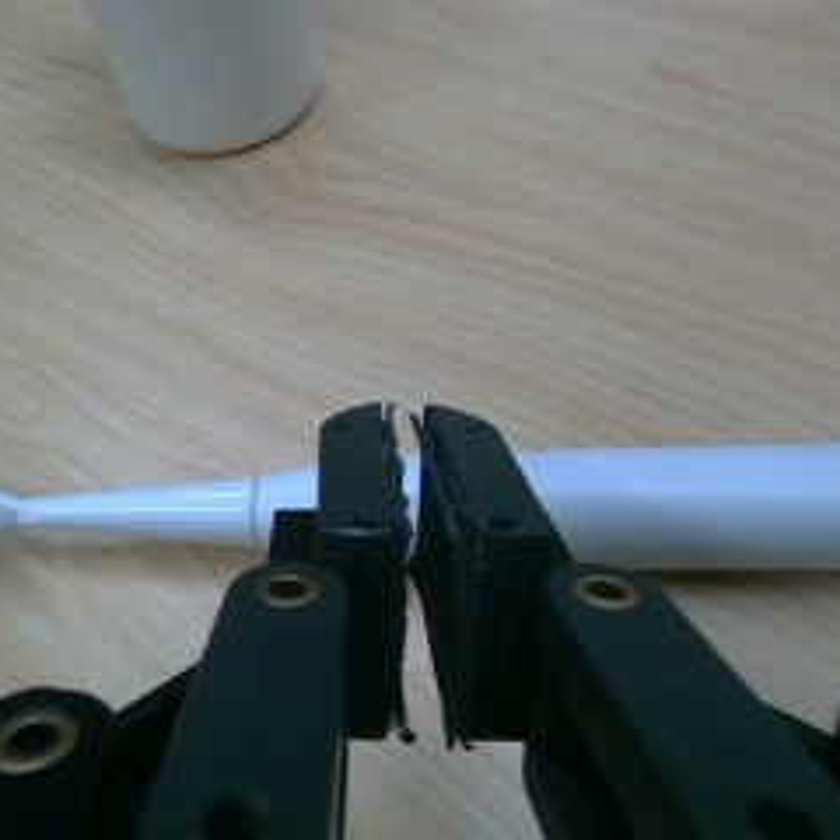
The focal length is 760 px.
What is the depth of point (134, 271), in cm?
23.7
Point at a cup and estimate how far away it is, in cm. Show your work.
Position in the image: (208, 57)
Opposite edges: (117, 77), (316, 77)
Size in pixels = 316 - 117 = 199 px
Physical size: about 6.8 cm
Depth = focal length * physical size / size in pixels = 760 * 6.8 / 199 = 26.0 cm
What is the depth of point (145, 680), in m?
0.160
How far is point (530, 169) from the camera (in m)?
0.243
